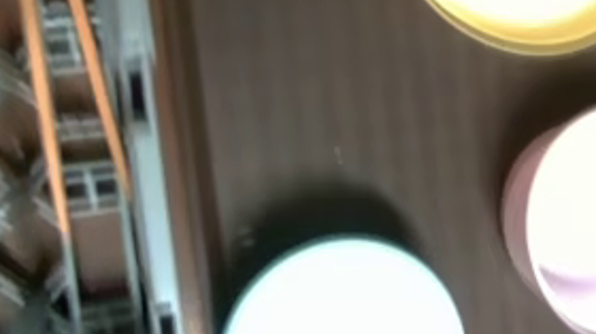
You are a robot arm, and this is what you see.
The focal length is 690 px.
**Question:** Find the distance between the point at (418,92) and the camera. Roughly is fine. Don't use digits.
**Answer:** thirty-seven centimetres

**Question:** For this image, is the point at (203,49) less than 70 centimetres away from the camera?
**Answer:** yes

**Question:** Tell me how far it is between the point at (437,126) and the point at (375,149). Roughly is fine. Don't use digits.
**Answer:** four centimetres

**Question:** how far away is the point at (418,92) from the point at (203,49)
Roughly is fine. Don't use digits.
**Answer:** twelve centimetres

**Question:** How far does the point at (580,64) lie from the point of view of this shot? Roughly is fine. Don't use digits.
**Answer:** forty centimetres

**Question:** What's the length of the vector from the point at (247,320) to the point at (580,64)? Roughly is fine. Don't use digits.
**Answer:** twenty-four centimetres

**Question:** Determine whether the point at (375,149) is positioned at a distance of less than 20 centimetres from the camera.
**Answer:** no

